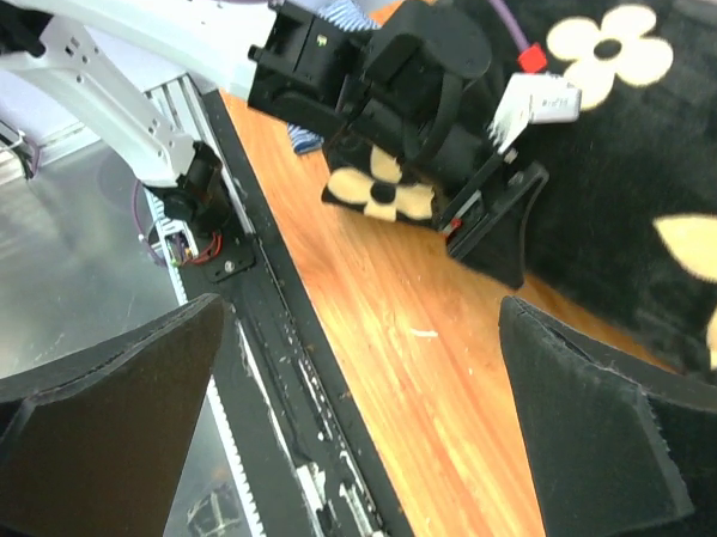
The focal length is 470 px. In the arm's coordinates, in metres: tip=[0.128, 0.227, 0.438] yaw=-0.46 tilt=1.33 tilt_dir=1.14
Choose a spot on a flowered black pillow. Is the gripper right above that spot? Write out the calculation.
Flowered black pillow: pixel (679, 187)
Where the gripper would land: (415, 430)
Error right in the image ≈ 0.213 m
Error up in the image ≈ 0.147 m
Image right, in the arm's axes = (cos(yaw), sin(yaw)) = (cos(-0.46), sin(-0.46)) = (0.896, -0.444)
Image up, in the arm's axes = (-sin(yaw), cos(yaw)) = (0.444, 0.896)
Move = error right × image right + error up × image up = 0.213 × (0.896, -0.444) + 0.147 × (0.444, 0.896) = (0.256, 0.037) m
Goal = tip + move = (0.128, 0.227) + (0.256, 0.037) = (0.384, 0.264) m
Length of the move = √(0.256² + 0.037²) = 0.259 m
Lined up (within 0.02 m)? 0.259 ≥ 0.02, so no
